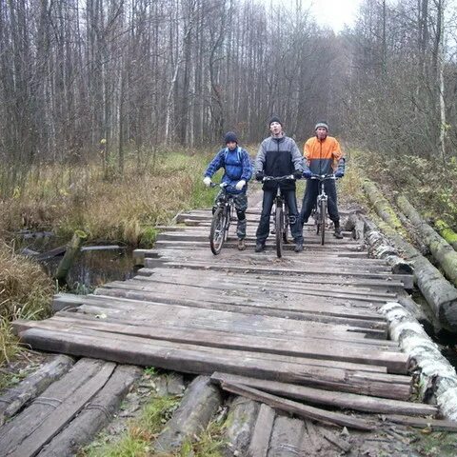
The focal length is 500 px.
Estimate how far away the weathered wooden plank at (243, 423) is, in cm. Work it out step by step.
Endpoints: (249, 399), (235, 454)
Real span ~ 38.2 cm
Apparent span = sqrt((249 - 235)**2 + (454 - 399)**2) = 57 px
Depth = focal length * real span / apparent span = 500 * 38.2 / 57 = 335.1 cm
